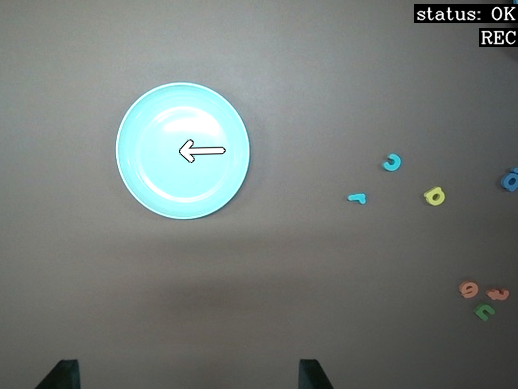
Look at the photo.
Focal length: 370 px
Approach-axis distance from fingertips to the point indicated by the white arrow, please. 41.3 centimetres.
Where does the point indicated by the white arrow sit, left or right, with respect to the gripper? Left.
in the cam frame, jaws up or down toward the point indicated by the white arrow Up.
